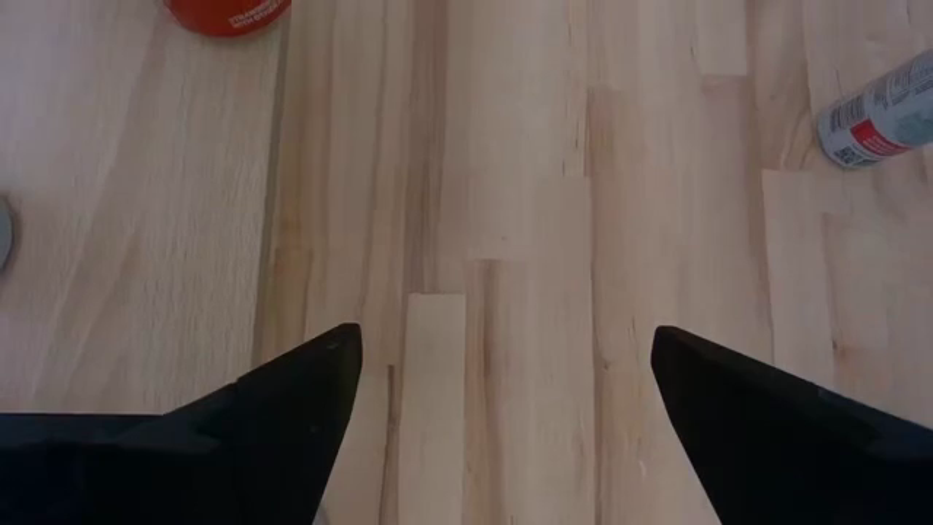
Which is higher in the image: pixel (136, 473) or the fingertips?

the fingertips

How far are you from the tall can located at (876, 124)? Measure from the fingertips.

approximately 0.370 meters

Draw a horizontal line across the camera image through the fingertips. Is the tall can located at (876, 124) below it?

no

